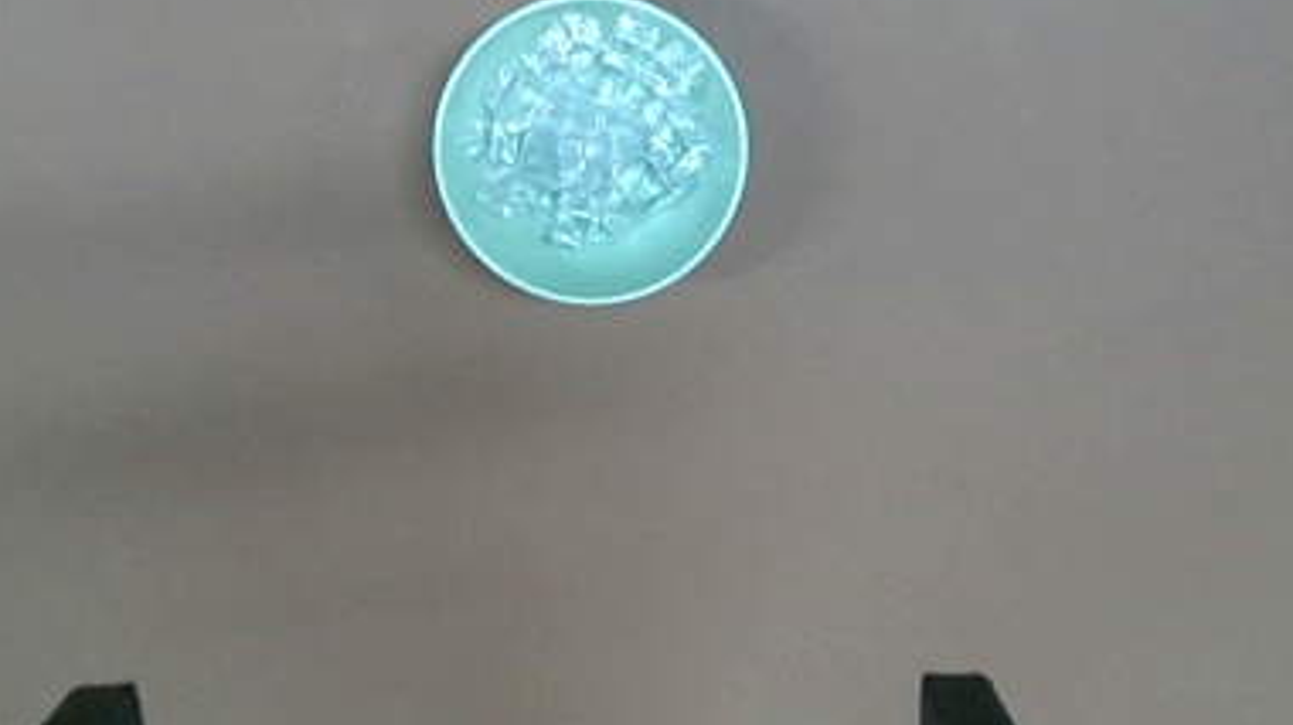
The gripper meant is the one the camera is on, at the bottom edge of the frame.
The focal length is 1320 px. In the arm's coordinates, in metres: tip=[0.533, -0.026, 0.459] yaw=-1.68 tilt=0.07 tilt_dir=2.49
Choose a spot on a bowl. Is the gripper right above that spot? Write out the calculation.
Bowl: pixel (617, 270)
Where the gripper would land: (622, 185)
Gap right in the picture: about -0.003 m
Gap up in the picture: about -0.038 m
Picture right, in the arm's axes = (cos(yaw), sin(yaw)) = (cos(-1.68), sin(-1.68)) = (-0.109, -0.994)
Picture up, in the arm's axes = (-sin(yaw), cos(yaw)) = (0.994, -0.109)
Move = gap right * picture right + gap up * picture up = -0.003 * (-0.109, -0.994) + (-0.038) * (0.994, -0.109) = (-0.037, 0.007) m
New position = tip + move = (0.533, -0.026) + (-0.037, 0.007) = (0.496, -0.019) m
Distance to move = sqrt((-0.037)^2 + 0.007^2) = 0.038 m
Lined up (within 0.02 m)? 0.038 >= 0.02, so no
